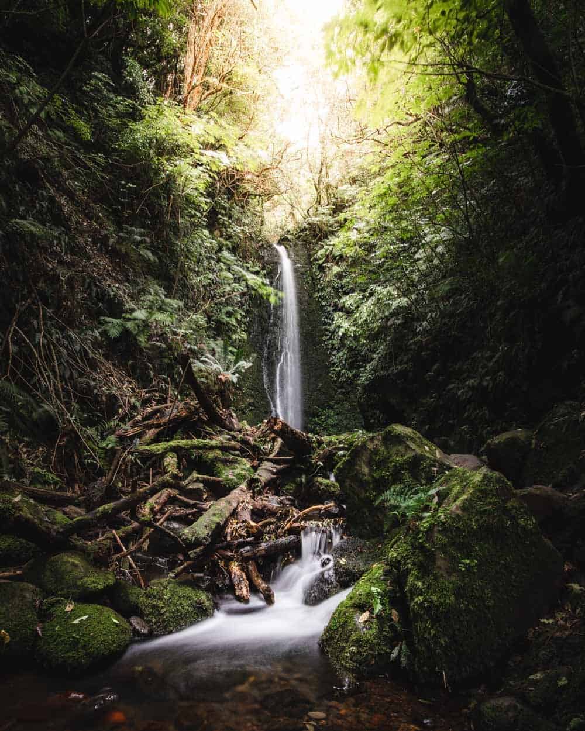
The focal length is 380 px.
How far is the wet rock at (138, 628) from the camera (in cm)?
315.4
